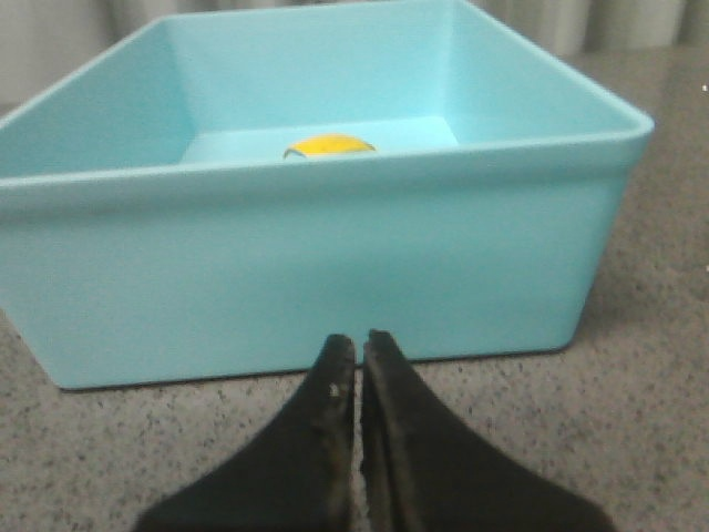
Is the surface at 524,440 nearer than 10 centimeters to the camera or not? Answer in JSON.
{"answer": false}
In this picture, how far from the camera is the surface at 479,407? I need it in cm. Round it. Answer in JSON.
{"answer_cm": 21}
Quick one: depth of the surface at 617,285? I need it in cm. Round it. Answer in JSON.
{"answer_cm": 27}
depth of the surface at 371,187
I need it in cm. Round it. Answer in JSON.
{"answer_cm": 18}
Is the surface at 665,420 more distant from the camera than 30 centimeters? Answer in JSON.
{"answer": false}
